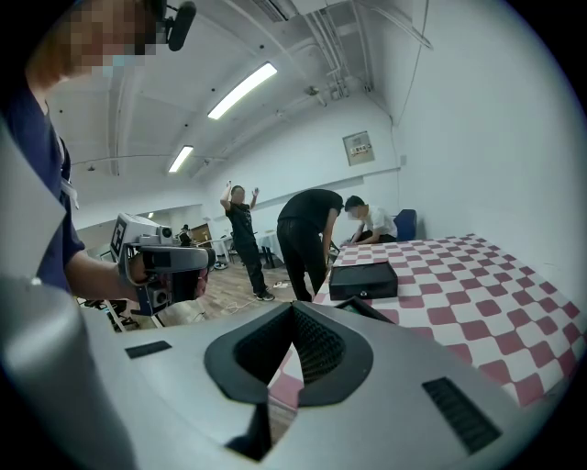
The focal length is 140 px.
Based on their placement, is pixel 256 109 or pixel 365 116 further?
pixel 256 109

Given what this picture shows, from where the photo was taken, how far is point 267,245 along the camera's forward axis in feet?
9.58

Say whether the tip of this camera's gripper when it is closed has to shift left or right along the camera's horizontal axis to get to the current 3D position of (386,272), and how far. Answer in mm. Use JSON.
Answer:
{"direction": "right", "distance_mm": 356}

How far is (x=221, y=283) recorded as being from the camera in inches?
106.39

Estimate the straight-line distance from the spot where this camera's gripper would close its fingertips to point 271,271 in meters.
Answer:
2.83

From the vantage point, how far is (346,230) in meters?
2.55

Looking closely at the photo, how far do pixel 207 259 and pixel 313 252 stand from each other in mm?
894

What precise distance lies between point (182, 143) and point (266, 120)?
6.725 feet

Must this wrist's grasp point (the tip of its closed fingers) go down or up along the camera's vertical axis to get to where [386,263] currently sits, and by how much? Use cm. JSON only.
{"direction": "down", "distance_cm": 7.4}

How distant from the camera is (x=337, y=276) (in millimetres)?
520

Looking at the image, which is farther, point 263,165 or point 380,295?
point 263,165

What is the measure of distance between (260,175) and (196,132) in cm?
176.8

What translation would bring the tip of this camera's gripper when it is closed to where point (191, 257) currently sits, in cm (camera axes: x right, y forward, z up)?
(-10.6, 2.7, 2.6)

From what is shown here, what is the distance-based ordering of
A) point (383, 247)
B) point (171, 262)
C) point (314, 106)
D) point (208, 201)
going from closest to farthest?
point (171, 262), point (383, 247), point (314, 106), point (208, 201)

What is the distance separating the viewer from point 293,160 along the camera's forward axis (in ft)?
8.63

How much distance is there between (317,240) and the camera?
1008 millimetres

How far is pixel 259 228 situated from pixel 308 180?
69.02 inches

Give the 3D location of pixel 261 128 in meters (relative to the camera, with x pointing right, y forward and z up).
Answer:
(-0.675, 2.573, 2.272)

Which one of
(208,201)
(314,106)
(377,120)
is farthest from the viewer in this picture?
(208,201)

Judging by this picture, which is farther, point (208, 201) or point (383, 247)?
point (208, 201)

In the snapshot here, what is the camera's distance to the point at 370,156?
2.00 metres

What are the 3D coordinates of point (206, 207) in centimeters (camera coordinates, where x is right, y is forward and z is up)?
(-307.7, 446.4, 90.2)

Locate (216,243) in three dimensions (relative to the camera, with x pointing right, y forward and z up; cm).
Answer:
(-275.0, 465.3, -38.4)

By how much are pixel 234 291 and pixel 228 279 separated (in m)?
0.68

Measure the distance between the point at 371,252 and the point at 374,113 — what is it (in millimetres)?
2510

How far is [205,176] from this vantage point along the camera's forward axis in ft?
13.38

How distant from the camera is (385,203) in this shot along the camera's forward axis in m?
2.09
